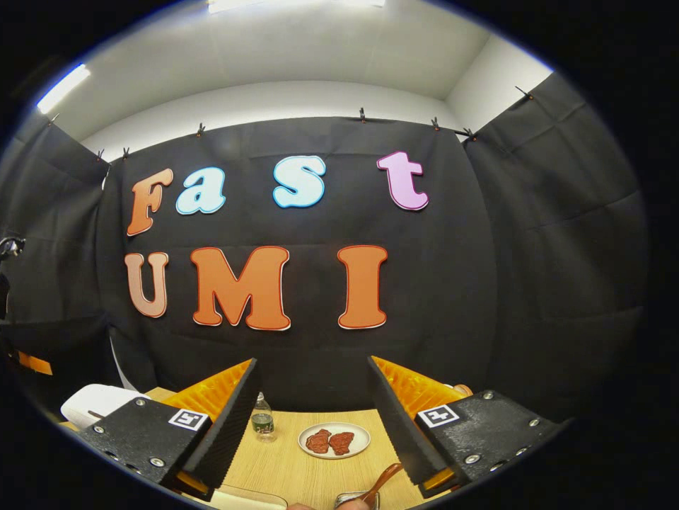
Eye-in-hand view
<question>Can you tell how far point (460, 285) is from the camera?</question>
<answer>The range from the camera to point (460, 285) is 29.3 inches.</answer>
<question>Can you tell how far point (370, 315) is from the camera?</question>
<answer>The range from the camera to point (370, 315) is 27.6 inches.</answer>
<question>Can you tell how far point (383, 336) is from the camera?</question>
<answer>The range from the camera to point (383, 336) is 27.2 inches.</answer>
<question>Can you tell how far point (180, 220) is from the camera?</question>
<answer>The range from the camera to point (180, 220) is 26.8 inches.</answer>
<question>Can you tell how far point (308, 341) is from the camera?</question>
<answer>The range from the camera to point (308, 341) is 26.3 inches.</answer>
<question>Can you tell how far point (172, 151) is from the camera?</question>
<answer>The range from the camera to point (172, 151) is 28.2 inches.</answer>
